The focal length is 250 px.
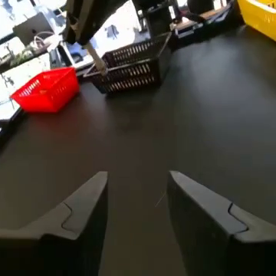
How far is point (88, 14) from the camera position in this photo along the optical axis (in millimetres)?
217

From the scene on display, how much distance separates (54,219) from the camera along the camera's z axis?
0.062m

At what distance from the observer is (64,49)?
212.1 cm

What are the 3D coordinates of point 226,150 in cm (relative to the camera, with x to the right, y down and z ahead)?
(9.4, 1.4, 28.2)

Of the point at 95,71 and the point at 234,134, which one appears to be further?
the point at 95,71

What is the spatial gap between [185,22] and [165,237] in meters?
0.507

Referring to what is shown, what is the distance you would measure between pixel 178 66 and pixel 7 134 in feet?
1.302

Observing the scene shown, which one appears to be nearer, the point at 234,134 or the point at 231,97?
the point at 234,134

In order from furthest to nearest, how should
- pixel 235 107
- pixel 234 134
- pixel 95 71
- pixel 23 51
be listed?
pixel 23 51 > pixel 95 71 > pixel 235 107 > pixel 234 134

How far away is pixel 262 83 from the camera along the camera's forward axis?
35.3cm

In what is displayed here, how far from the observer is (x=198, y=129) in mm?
326

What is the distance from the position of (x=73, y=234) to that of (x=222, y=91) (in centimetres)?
35.2

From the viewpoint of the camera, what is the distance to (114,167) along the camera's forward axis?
1.064ft

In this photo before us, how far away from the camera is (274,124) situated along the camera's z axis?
0.942 ft

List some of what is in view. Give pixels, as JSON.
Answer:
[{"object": "black mesh basket", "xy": [127, 69]}]

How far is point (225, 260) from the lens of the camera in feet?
0.199

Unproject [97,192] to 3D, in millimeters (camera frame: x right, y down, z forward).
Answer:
(-14, 18, 82)

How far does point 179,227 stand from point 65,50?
7.521 ft
